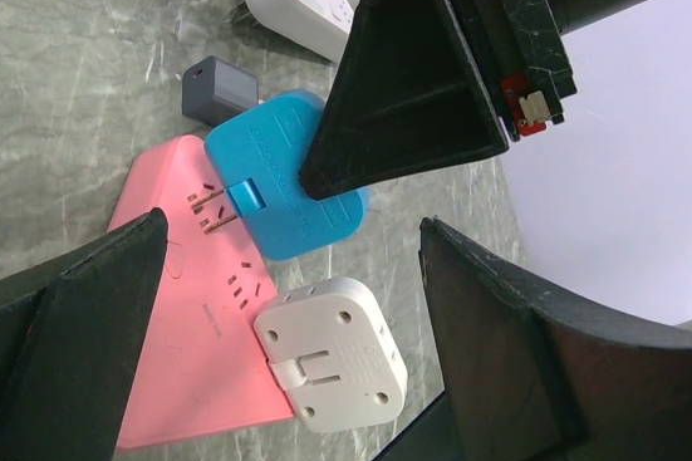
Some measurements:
If you pan a magnifier upward starting at the photo's bottom edge, which of the blue plug at (258, 148) or the pink triangular socket block at (205, 381) does it pass over first?
[a] the pink triangular socket block [b] the blue plug
Answer:
[a] the pink triangular socket block
Splitting the picture with one vertical line so the white plug at (335, 362) and the pink triangular socket block at (205, 381) land on different sides, which side gets the pink triangular socket block at (205, 381): left or right?
[a] right [b] left
Answer:
[b] left
Looking at a see-through print of this image from behind, is the white plug at (335, 362) to the right or left of the pink triangular socket block at (205, 381)?
[a] right [b] left
Answer:
[b] left
